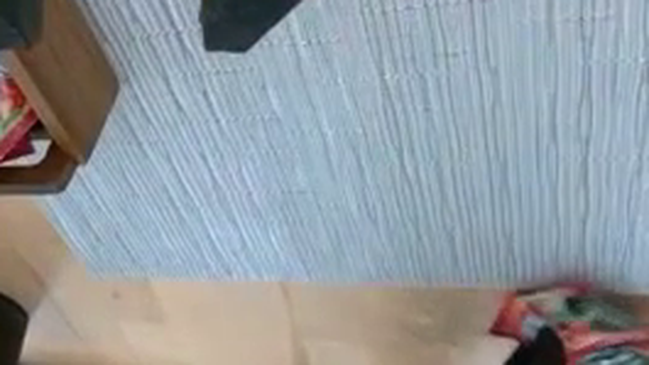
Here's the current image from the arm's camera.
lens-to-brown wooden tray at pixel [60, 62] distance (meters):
0.319
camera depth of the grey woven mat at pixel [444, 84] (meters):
0.338
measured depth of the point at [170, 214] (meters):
0.447
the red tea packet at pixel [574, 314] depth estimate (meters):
0.447
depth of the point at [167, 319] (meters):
0.550
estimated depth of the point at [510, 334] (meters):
0.476
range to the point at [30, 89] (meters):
0.303
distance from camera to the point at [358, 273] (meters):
0.459
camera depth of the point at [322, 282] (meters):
0.476
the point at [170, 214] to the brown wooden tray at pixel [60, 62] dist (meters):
0.147
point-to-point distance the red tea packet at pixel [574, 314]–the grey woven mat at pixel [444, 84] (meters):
0.176
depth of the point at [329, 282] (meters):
0.474
